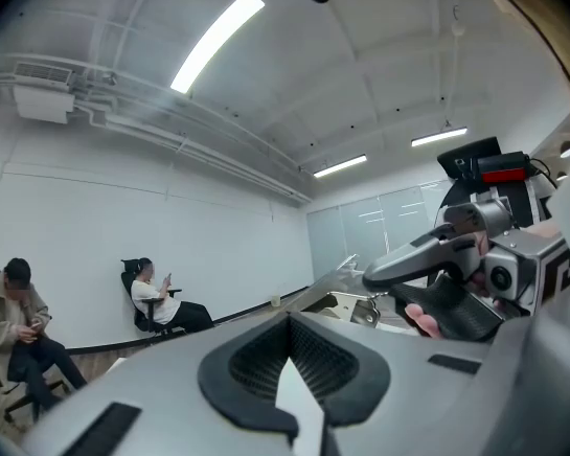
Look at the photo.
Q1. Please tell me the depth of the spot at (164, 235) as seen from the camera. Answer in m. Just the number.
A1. 1.916

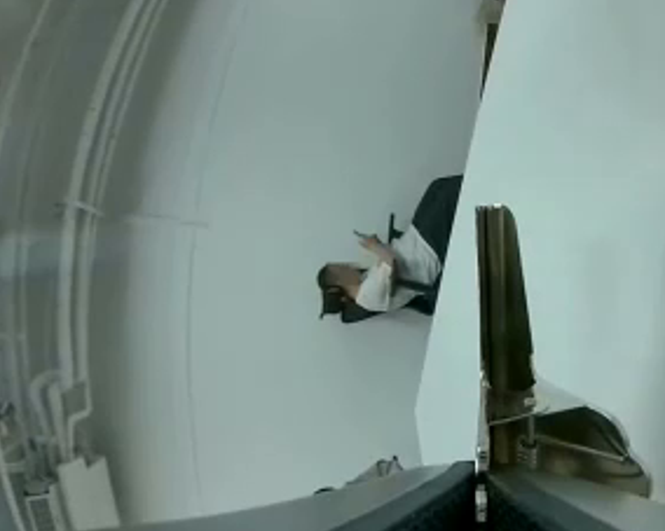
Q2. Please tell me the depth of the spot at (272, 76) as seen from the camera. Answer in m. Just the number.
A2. 2.704

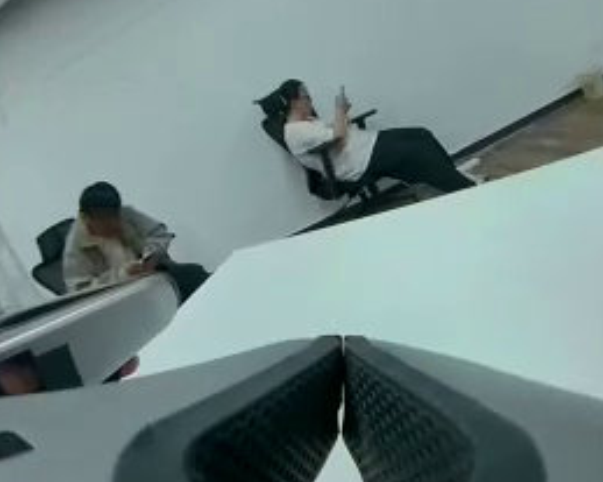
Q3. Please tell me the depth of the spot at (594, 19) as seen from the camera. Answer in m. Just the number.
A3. 2.082

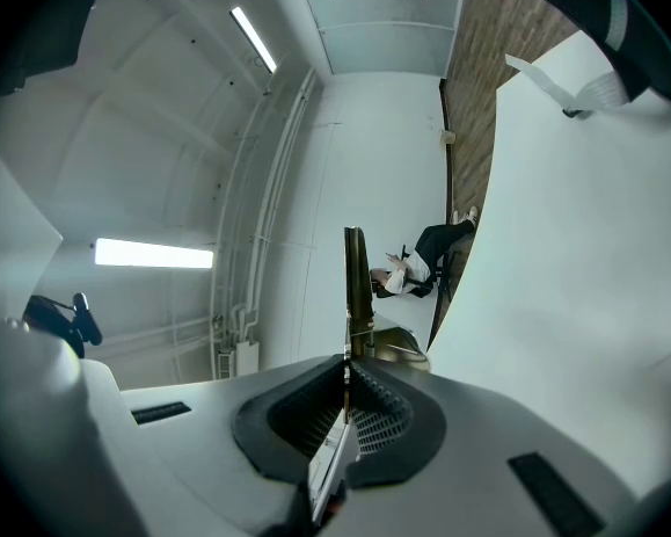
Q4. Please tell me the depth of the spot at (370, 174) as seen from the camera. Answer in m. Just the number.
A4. 2.549

